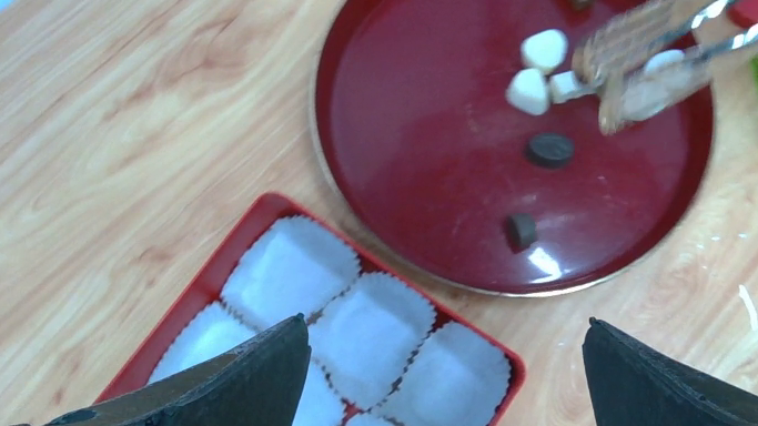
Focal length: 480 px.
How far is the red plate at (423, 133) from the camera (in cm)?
35.7
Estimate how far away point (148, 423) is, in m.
0.07
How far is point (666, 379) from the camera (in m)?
0.10
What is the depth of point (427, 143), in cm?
36.8
